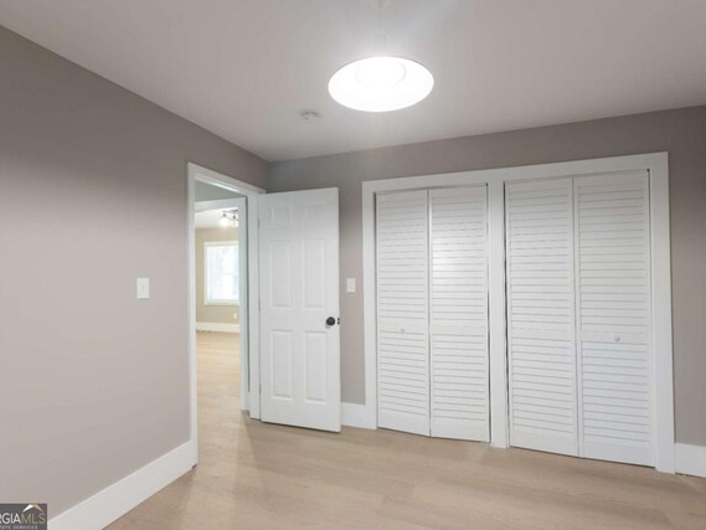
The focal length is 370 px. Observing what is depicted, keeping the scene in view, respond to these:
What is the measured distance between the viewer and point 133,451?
2185 mm

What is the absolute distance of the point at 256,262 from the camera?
343 cm

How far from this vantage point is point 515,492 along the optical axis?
2191 millimetres

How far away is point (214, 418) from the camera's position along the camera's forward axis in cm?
348

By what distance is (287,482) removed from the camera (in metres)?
2.37

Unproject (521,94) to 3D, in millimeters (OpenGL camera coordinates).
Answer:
(1033, 1038, -2204)

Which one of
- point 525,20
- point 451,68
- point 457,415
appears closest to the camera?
point 525,20

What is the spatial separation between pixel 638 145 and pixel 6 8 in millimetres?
3466

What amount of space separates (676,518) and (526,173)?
2.24m

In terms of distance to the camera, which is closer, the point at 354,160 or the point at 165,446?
the point at 165,446

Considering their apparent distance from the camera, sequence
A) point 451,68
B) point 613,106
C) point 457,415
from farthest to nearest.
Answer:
point 457,415
point 613,106
point 451,68

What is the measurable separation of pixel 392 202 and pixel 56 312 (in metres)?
2.33

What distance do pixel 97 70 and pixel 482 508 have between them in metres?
3.17

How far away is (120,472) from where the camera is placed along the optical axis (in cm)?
211

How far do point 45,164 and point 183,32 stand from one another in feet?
2.96

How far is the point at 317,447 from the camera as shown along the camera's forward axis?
9.33 feet

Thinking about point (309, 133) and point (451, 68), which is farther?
point (309, 133)

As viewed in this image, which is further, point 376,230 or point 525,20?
point 376,230

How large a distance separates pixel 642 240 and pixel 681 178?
18.3 inches

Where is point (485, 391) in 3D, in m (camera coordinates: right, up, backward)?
(1.04, -0.98, -2.82)

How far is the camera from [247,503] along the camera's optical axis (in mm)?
2161

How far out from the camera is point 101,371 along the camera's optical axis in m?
2.02

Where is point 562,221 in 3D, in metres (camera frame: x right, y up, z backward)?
(1.53, 0.32, -2.62)
